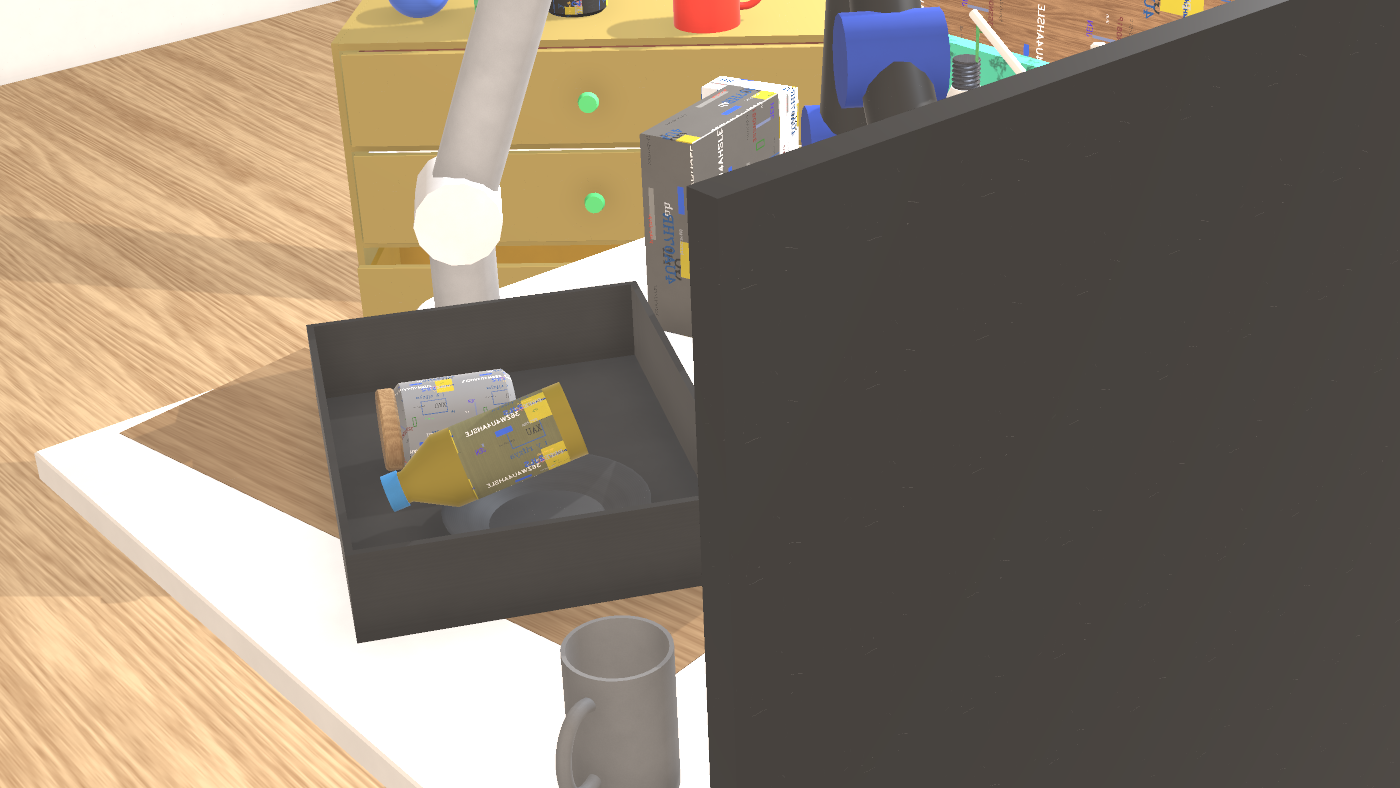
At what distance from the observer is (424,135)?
2.56 meters

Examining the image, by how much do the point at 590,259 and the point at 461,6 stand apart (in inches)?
30.91

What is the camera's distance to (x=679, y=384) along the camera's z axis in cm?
161.2

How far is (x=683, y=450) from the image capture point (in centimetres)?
163.6

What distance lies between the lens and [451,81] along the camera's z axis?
8.286ft

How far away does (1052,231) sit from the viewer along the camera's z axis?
940mm

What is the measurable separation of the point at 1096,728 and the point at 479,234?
0.83 metres

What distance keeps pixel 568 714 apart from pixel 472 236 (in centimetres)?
67.9

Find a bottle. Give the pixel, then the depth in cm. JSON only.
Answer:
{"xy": [489, 452], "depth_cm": 149.6}

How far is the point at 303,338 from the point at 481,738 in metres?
2.18

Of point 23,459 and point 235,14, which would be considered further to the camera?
point 235,14

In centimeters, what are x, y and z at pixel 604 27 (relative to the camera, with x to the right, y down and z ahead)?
(-12.6, -48.3, 254.6)

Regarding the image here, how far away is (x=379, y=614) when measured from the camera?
1.40 meters

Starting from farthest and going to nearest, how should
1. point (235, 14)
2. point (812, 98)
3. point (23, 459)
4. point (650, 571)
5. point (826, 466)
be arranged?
point (235, 14), point (23, 459), point (812, 98), point (650, 571), point (826, 466)

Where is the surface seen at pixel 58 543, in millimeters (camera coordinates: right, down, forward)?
(-929, 216, 2797)

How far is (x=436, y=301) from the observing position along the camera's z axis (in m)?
1.81

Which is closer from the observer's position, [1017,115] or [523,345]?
[1017,115]

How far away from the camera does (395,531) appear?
5.035ft
